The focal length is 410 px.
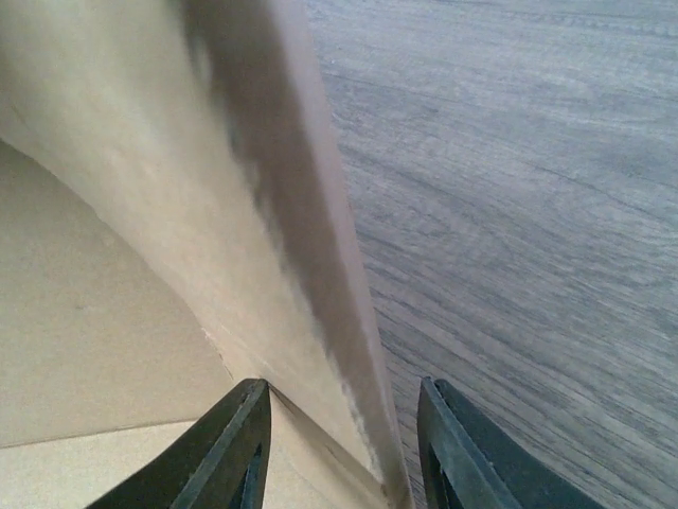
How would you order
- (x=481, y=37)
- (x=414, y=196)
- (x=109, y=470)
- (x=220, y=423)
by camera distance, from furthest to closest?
(x=481, y=37)
(x=414, y=196)
(x=109, y=470)
(x=220, y=423)

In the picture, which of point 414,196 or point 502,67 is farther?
point 502,67

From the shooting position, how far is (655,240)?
0.20 metres

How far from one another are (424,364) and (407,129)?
6.48 inches

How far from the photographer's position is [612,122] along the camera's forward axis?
0.821 feet

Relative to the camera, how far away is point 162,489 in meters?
0.05

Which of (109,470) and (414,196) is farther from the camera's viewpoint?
(414,196)

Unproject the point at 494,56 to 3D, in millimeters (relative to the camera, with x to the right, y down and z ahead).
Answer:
(120, -150, 312)

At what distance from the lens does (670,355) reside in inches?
6.65

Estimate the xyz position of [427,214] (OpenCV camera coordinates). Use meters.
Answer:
(0.052, -0.023, 0.236)

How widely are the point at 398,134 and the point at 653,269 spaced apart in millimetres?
164

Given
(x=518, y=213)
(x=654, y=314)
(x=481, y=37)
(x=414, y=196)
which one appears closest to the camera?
(x=654, y=314)

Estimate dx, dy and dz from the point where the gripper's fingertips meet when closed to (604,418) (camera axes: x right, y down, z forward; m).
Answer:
(0.103, 0.030, 0.065)

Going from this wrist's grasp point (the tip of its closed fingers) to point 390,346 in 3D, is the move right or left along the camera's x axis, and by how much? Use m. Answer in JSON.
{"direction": "right", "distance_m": 0.024}

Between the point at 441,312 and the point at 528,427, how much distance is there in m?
0.06

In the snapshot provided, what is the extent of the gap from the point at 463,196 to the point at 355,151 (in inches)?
3.19

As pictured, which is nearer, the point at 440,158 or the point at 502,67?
the point at 440,158

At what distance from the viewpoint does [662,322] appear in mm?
177

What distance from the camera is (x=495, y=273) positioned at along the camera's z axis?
20.6 centimetres

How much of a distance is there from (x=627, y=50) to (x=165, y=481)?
0.37 metres

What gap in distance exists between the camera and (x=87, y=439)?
16.4 centimetres

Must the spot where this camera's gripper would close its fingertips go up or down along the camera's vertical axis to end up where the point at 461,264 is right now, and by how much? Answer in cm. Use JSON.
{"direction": "up", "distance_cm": 2.9}

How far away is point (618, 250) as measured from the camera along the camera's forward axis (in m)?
0.20

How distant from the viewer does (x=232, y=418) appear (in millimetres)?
75

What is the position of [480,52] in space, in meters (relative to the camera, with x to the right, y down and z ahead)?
(0.111, -0.157, 0.319)

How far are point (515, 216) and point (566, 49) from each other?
0.552 ft

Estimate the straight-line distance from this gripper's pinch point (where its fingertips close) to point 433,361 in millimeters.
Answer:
101
